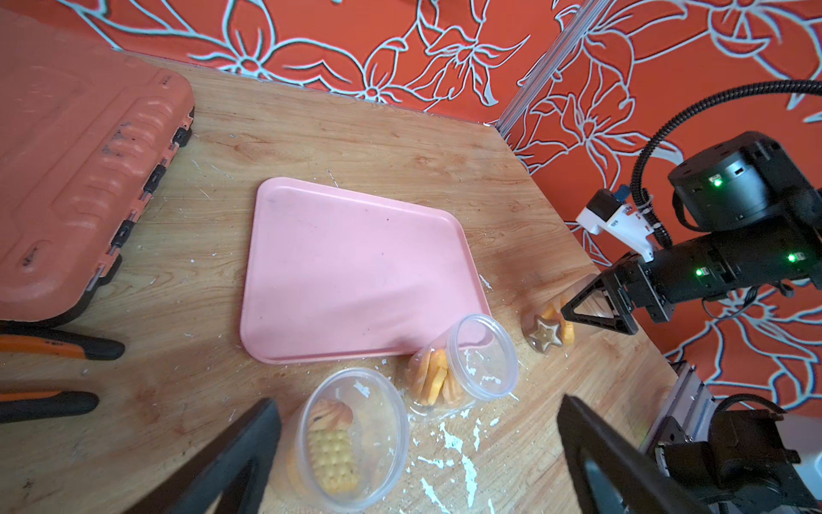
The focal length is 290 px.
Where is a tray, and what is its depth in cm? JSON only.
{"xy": [364, 279], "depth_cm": 35.8}
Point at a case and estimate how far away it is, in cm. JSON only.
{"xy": [98, 113], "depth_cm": 25.3}
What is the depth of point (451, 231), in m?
0.490
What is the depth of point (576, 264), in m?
0.632
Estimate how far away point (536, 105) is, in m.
0.830
